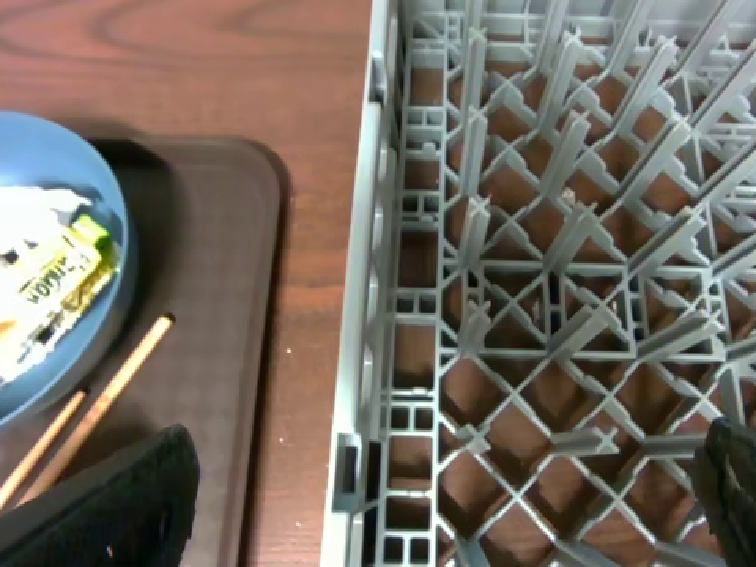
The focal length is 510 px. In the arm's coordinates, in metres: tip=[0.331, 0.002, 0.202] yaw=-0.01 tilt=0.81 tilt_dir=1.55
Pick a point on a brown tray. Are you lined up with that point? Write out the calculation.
Brown tray: pixel (222, 315)
Going straight down, the gripper lands at: (434, 480)
Offset right in the picture: about -0.133 m
Offset up in the picture: about 0.094 m
Picture right, in the arm's axes = (cos(yaw), sin(yaw)) = (cos(-0.01), sin(-0.01)) = (1.000, -0.010)
Picture up, in the arm's axes = (-sin(yaw), cos(yaw)) = (0.010, 1.000)
Move = offset right * picture right + offset up * picture up = -0.133 * (1.000, -0.010) + 0.094 * (0.010, 1.000) = (-0.132, 0.095) m
Target = tip + move = (0.331, 0.002) + (-0.132, 0.095) = (0.199, 0.097) m
Length of the move = sqrt((-0.132)^2 + 0.095^2) = 0.163 m
Lined up (within 0.02 m)? 0.163 >= 0.02, so no
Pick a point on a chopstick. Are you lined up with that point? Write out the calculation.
Chopstick: pixel (92, 413)
Going straight down, the gripper lands at: (434, 480)
Offset right in the picture: about -0.199 m
Offset up in the picture: about 0.033 m
Picture right, in the arm's axes = (cos(yaw), sin(yaw)) = (cos(-0.01), sin(-0.01)) = (1.000, -0.010)
Picture up, in the arm's axes = (-sin(yaw), cos(yaw)) = (0.010, 1.000)
Move = offset right * picture right + offset up * picture up = -0.199 * (1.000, -0.010) + 0.033 * (0.010, 1.000) = (-0.199, 0.035) m
Target = tip + move = (0.331, 0.002) + (-0.199, 0.035) = (0.132, 0.037) m
Length of the move = sqrt((-0.199)^2 + 0.035^2) = 0.202 m
Lined up (within 0.02 m)? 0.202 >= 0.02, so no
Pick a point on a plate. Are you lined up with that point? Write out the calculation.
Plate: pixel (109, 202)
Going straight down, the gripper lands at: (434, 480)
Offset right in the picture: about -0.197 m
Offset up in the picture: about 0.152 m
Picture right, in the arm's axes = (cos(yaw), sin(yaw)) = (cos(-0.01), sin(-0.01)) = (1.000, -0.010)
Picture up, in the arm's axes = (-sin(yaw), cos(yaw)) = (0.010, 1.000)
Move = offset right * picture right + offset up * picture up = -0.197 * (1.000, -0.010) + 0.152 * (0.010, 1.000) = (-0.195, 0.154) m
Target = tip + move = (0.331, 0.002) + (-0.195, 0.154) = (0.136, 0.156) m
Length of the move = sqrt((-0.195)^2 + 0.154^2) = 0.248 m
Lined up (within 0.02 m)? 0.248 >= 0.02, so no
